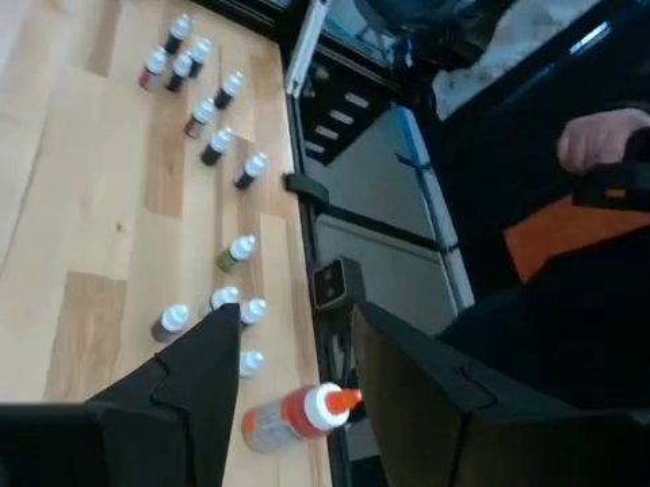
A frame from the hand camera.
<question>in the photo, which way should the gripper shift sideways to get in line with the orange-red cap at (345, 398)?</question>
<answer>right</answer>
<question>Imagine sliding the bottle at (298, 418) to where the orange-red cap at (345, 398) is: how far left/right, up/down and forward/back does it go, by the camera's axes? Give it in cm.</question>
<answer>right 2.8 cm / up 2.0 cm / back 1.8 cm</answer>
